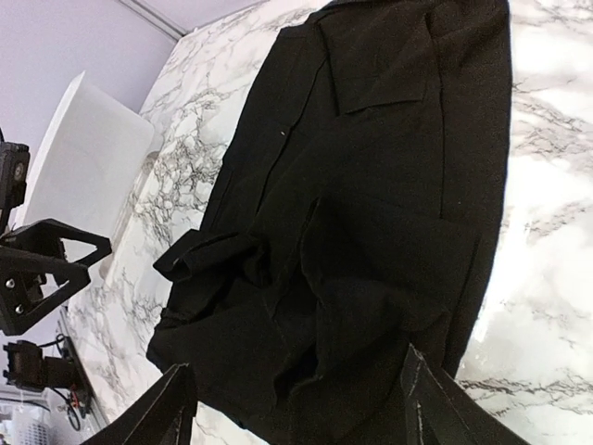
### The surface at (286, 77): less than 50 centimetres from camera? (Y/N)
Y

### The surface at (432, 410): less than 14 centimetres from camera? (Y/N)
Y

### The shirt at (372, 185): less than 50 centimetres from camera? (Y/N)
Y

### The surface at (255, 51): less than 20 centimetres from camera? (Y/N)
N

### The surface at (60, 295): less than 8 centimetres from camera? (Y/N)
N

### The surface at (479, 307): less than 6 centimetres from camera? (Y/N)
N

